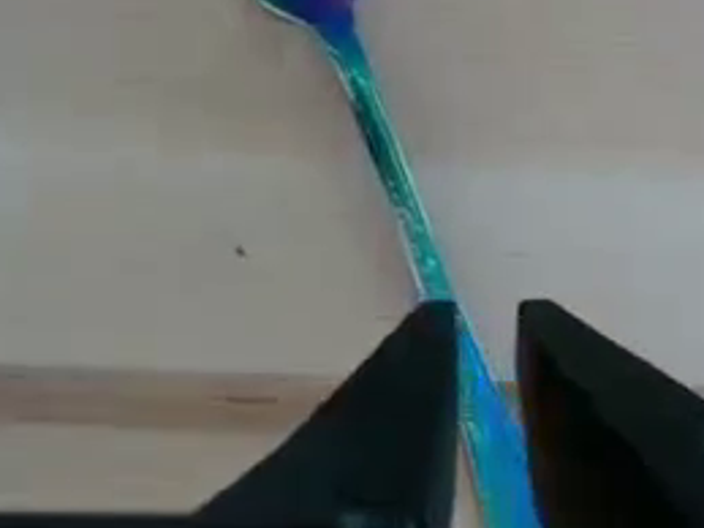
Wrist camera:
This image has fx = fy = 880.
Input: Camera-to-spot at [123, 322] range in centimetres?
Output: 17.5 cm
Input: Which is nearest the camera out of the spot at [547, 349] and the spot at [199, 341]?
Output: the spot at [547, 349]
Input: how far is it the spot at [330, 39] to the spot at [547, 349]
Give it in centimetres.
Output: 9.7 cm
